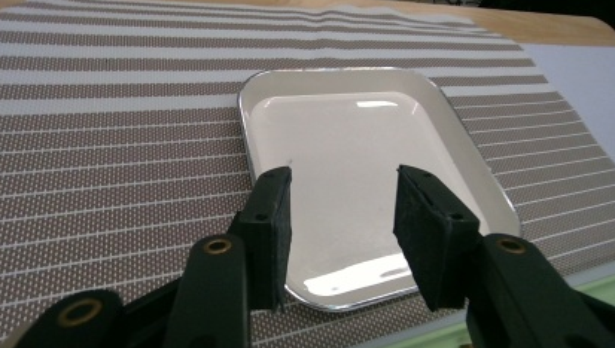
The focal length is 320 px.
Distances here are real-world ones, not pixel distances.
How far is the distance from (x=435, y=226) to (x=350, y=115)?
16.3 cm

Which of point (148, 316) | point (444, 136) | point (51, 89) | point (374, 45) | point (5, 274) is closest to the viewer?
point (148, 316)

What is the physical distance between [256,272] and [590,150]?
323mm

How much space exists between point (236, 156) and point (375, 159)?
9.0cm

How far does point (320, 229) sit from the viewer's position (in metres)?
0.178

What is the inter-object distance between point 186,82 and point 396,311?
0.188 meters

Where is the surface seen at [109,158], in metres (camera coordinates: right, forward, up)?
(-0.107, 0.175, 0.008)

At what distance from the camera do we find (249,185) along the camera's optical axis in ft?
0.603

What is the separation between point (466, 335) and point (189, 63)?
23.4 centimetres

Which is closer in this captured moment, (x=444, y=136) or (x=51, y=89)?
(x=51, y=89)

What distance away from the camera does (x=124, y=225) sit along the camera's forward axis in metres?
0.158

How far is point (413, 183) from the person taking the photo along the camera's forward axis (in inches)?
3.56

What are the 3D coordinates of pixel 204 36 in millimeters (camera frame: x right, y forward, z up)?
(-76, 240, 102)

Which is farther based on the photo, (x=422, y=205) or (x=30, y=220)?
(x=30, y=220)

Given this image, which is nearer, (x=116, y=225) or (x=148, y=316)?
(x=148, y=316)

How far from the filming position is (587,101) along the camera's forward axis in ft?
1.020

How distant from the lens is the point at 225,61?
23.1cm

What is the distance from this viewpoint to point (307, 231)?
0.576 feet

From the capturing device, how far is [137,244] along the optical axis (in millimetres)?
155

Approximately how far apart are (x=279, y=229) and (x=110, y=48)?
0.686ft

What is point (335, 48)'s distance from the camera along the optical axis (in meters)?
0.267

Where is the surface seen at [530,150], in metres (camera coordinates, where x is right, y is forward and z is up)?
(0.179, 0.254, 0.018)

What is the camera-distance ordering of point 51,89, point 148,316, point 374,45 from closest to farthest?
point 148,316, point 51,89, point 374,45
